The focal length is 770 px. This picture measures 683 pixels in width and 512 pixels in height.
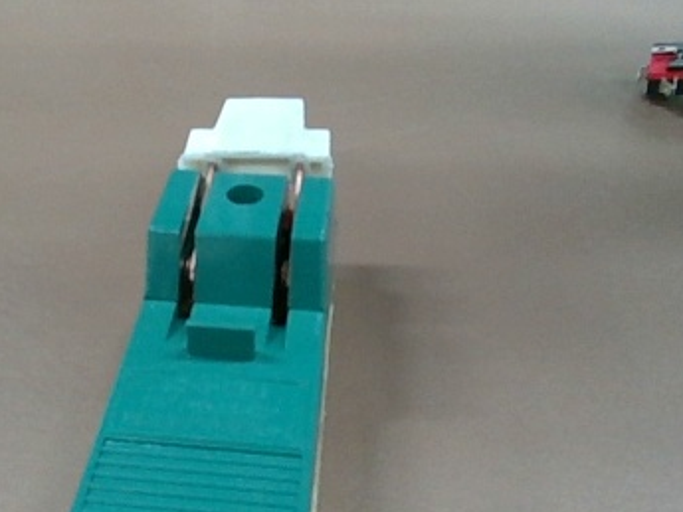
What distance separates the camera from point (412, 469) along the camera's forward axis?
17.8cm

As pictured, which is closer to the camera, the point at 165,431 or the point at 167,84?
the point at 165,431

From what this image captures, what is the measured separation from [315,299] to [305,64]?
0.22 m

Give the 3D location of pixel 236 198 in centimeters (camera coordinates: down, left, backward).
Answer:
(-1.4, 2.6, -18.9)

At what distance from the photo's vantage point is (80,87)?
1.116 feet

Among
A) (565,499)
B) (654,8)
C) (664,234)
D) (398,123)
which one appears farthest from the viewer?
(654,8)

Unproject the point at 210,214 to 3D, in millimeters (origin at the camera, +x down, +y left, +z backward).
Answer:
(-9, 30, -177)

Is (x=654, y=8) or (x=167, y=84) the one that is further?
(x=654, y=8)

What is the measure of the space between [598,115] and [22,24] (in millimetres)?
286

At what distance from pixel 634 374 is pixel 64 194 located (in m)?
0.19

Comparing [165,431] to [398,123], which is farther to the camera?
[398,123]

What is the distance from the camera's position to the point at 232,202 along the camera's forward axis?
18.1 centimetres

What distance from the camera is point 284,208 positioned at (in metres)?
0.19

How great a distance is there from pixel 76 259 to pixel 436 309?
0.11m

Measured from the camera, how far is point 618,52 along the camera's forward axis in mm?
391

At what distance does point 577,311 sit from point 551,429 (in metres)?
0.05

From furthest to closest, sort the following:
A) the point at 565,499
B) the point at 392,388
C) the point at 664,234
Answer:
the point at 664,234
the point at 392,388
the point at 565,499

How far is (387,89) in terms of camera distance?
349mm

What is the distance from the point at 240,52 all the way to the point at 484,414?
9.56 inches

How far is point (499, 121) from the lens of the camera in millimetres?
328

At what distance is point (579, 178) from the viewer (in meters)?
0.29

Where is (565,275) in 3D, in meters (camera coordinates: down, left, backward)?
(0.007, -0.068, -0.245)

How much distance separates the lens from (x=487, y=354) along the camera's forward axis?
0.698ft
